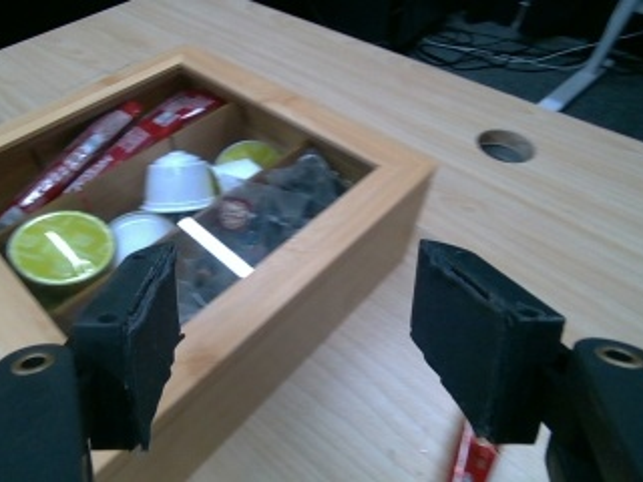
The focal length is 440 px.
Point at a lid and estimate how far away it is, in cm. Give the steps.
Pixel: (61, 246)
Edge pixels: (9, 248), (113, 248)
Apparent size = 113 - 9 = 104 px
Real size ≈ 5.3 cm
Depth = focal length · real size / apparent size = 440 · 5.3 / 104 = 22.4 cm
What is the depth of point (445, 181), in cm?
36.6
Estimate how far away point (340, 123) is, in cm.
28.5
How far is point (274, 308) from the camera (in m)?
0.189
